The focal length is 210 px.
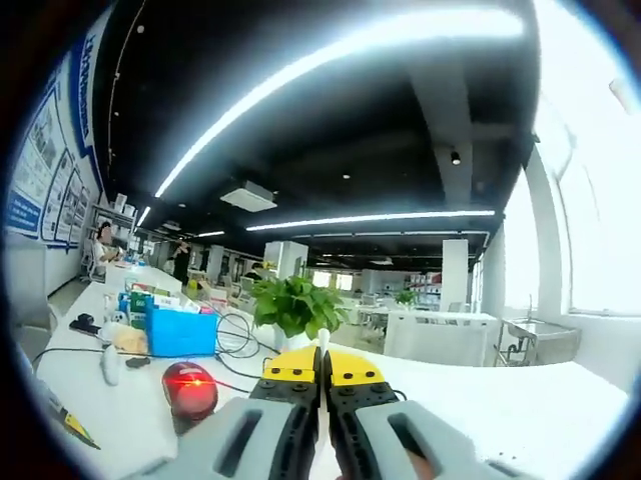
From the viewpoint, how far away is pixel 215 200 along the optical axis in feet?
14.172

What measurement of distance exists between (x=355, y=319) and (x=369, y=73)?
4098mm

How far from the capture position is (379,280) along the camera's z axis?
194.77 inches

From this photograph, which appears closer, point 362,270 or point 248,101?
point 248,101

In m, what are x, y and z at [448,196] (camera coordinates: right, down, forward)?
(1.887, -0.828, 3.048)

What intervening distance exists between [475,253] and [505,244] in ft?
6.330

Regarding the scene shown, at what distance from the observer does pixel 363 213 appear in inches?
162.41

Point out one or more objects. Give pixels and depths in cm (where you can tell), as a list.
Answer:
- white table (521, 410)
- dark scanner (189, 388): 19.9 cm
- potted plant (295, 305): 68.0 cm
- blue box (180, 333): 44.4 cm

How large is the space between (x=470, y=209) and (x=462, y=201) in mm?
289

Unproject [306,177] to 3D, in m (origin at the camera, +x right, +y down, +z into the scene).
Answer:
(-0.412, -1.112, 3.258)

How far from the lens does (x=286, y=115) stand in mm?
2059

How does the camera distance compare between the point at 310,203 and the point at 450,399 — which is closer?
the point at 450,399

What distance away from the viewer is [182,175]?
3299mm

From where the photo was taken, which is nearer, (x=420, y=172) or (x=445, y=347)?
(x=445, y=347)

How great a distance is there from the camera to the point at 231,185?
368.7 centimetres

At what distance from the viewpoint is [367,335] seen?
3939 mm

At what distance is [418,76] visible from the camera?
1.315 m

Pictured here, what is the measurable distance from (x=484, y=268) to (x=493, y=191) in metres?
2.984
